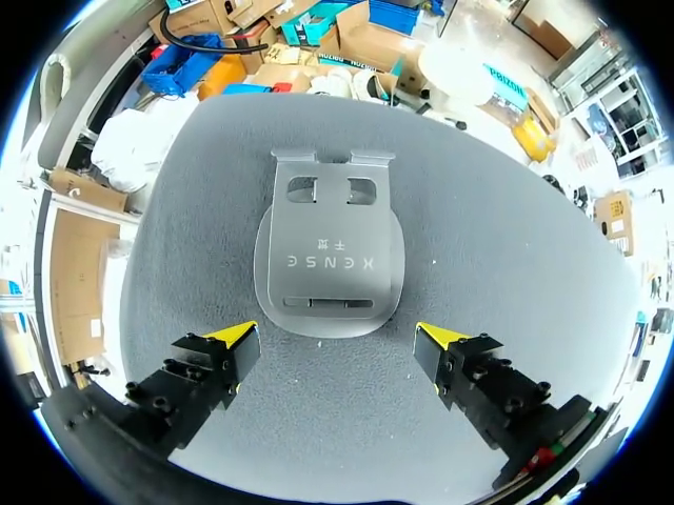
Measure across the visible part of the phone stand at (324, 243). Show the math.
Physical size ≈ 8.4 cm
Opposite edges: (256, 242), (404, 245)
Size in the image = √((404 − 256)² + (245 − 242)²) = 148 px
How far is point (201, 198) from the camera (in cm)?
12.1
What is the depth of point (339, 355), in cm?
11.6
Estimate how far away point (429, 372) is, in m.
0.080
